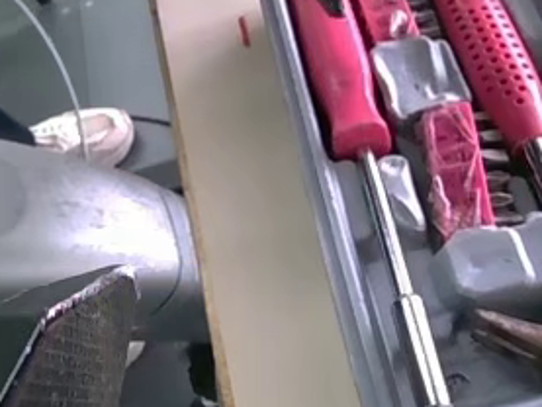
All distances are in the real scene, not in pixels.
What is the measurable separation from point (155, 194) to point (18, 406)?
1.281 feet

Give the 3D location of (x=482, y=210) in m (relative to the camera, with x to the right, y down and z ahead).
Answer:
(0.063, 0.002, 0.224)

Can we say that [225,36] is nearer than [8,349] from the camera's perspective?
No

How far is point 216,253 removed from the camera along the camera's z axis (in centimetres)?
25.5

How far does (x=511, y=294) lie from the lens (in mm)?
210

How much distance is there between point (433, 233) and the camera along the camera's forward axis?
0.746ft

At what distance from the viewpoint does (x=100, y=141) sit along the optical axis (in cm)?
118.9

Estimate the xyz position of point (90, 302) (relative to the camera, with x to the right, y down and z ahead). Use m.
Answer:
(-0.020, 0.011, 0.089)

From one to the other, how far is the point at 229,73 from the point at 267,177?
0.050 meters

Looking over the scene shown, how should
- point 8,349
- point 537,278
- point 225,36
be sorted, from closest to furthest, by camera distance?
point 8,349 < point 537,278 < point 225,36

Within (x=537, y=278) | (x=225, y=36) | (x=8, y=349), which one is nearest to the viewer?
(x=8, y=349)

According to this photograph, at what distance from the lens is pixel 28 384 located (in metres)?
0.070

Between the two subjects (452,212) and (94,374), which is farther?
(452,212)

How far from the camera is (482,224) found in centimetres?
22.2

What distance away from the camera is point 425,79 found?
0.257 m

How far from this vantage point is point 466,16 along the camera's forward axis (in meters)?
0.260

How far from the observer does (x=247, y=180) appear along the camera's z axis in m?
0.267

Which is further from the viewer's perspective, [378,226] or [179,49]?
[179,49]

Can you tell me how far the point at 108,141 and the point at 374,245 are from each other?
1.007m

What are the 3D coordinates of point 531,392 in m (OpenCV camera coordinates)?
(0.071, 0.051, 0.201)

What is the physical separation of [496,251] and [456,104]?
0.055 m

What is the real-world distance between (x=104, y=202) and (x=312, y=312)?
20.6 cm

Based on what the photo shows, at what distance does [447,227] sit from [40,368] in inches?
6.53
